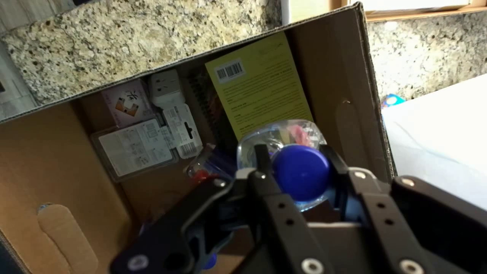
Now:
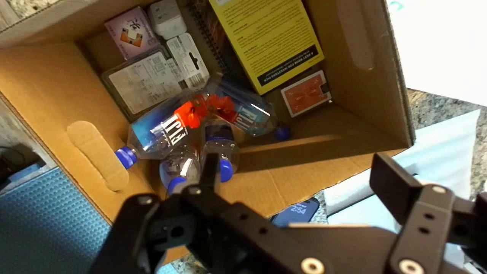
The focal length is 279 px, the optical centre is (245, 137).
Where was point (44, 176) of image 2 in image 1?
hidden
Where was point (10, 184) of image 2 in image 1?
out of view
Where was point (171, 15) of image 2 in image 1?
[171, 89]
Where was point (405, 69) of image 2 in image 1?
[399, 162]
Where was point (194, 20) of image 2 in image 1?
[193, 91]
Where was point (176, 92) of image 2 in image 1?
[166, 159]
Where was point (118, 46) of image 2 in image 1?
[112, 114]
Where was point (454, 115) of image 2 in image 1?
hidden
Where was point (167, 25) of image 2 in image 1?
[165, 98]
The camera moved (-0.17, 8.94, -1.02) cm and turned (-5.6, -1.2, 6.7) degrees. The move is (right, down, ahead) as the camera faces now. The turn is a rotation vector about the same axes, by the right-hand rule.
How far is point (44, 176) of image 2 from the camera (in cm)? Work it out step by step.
Match in image 1: hidden, so can't triangulate
Depth by eye ≈ 149.4 cm
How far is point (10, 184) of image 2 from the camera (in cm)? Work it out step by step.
Match in image 1: out of view, so can't triangulate
Depth by eye ≈ 147.6 cm
